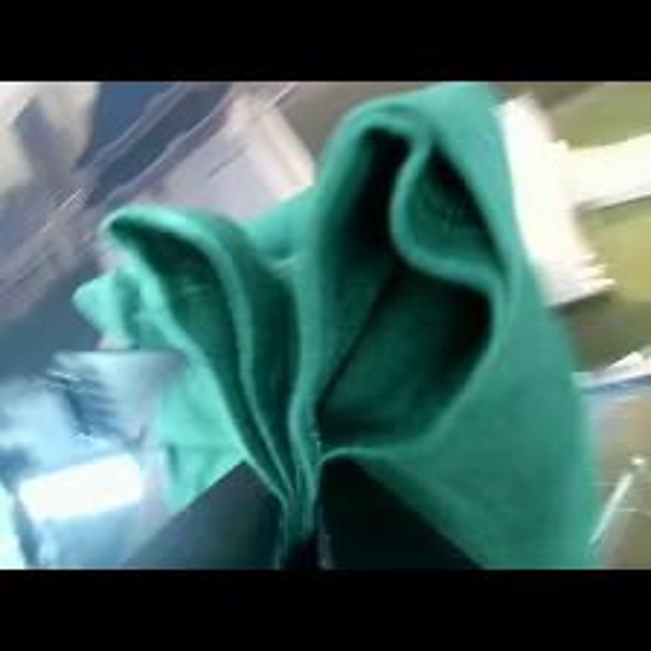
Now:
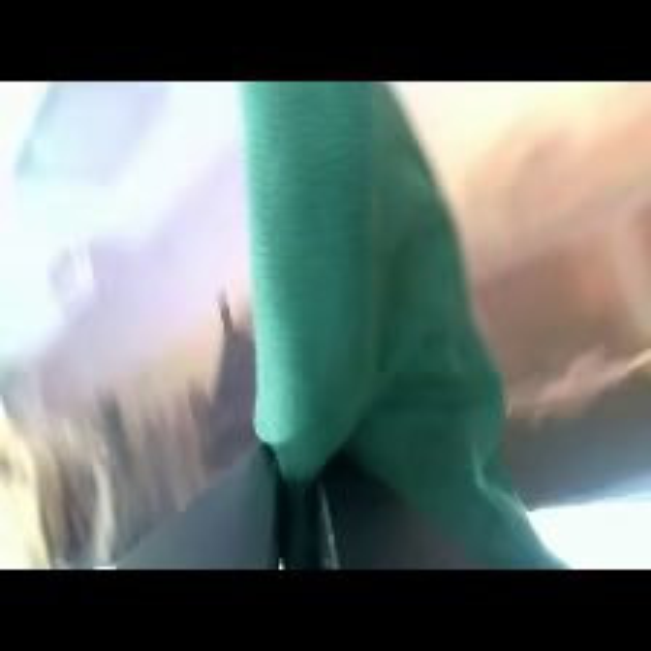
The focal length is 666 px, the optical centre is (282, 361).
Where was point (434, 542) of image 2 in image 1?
on the gripper
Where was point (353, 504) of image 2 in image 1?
on the gripper
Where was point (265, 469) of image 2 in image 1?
on the gripper
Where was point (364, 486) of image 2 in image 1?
on the gripper
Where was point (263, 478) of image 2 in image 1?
on the gripper
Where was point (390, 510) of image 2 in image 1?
on the gripper
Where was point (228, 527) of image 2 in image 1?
on the gripper
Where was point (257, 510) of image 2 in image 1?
on the gripper
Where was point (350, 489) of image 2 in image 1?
on the gripper
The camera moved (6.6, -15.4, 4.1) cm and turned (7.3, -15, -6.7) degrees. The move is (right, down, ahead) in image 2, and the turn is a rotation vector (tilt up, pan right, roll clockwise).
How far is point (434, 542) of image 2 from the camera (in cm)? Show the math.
In image 1: it moves with the camera, so can't triangulate
Depth by eye ≈ 10.7 cm
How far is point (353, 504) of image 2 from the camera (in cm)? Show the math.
In image 1: it moves with the camera, so can't triangulate
Depth by eye ≈ 12.4 cm
